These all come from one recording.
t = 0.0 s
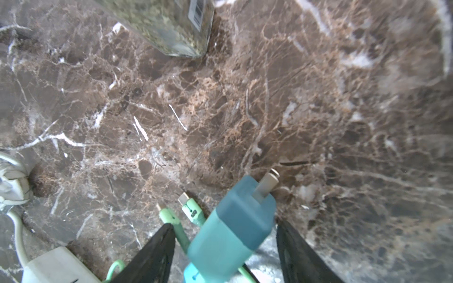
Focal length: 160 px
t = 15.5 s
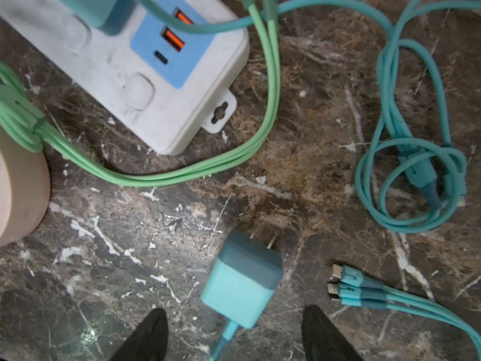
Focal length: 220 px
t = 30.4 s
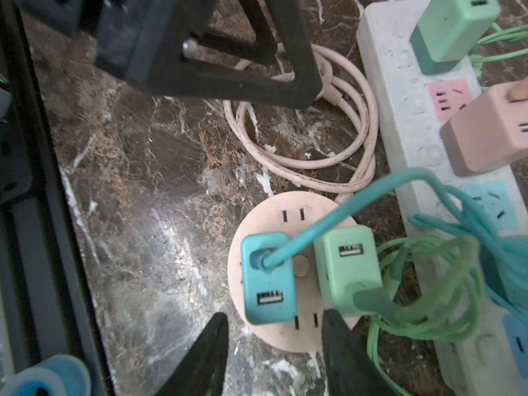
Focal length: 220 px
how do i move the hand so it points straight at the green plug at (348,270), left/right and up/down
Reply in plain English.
0.037 metres right and 0.008 metres up to line up with the green plug at (348,270).
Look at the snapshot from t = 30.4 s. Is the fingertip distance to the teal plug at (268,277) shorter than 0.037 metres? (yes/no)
yes
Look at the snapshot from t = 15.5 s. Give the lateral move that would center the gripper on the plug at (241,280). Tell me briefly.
Something like 0.005 metres right.
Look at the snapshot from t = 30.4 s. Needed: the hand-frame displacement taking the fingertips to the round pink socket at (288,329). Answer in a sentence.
Move 0.010 metres right, 0.048 metres down and 0.030 metres forward.
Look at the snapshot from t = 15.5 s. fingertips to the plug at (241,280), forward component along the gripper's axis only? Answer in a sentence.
It's 0.036 metres.
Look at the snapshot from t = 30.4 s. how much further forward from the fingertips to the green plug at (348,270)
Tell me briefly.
The green plug at (348,270): 0.020 metres.
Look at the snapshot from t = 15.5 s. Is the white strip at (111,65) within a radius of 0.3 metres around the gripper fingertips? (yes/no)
yes
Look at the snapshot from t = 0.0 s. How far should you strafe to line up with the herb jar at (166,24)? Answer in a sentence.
My estimate is 0.032 metres left.
